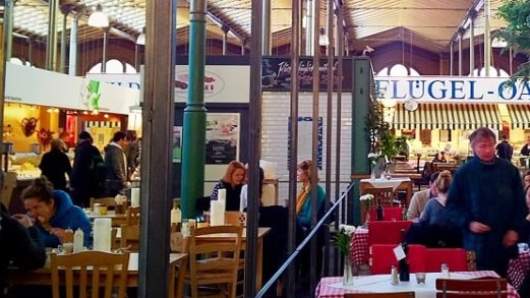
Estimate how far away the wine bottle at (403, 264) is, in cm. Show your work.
Edges: (401, 242), (405, 281)
Actual span ≈ 25.3 cm
Span in the image = √((405 - 401)² + (281 - 242)²) = 39 px
Focal length ≈ 840 px
Depth = focal length · actual span / span in the image = 840 · 25.3 / 39 = 544.9 cm
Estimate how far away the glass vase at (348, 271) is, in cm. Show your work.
Edges: (347, 254), (348, 285)
Actual span ≈ 20.0 cm
Span in the image = √((348 - 347)² + (285 - 254)²) = 31 px
Depth = focal length · actual span / span in the image = 840 · 20.0 / 31 = 541.9 cm
